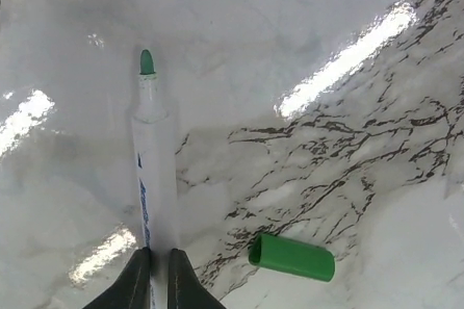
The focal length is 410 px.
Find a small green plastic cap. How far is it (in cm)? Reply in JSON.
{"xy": [272, 252], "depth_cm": 14.8}
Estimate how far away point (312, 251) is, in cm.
15.2
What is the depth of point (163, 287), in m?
0.16
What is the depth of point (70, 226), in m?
0.15
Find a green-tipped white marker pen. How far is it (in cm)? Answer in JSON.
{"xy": [153, 134], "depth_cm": 13.2}
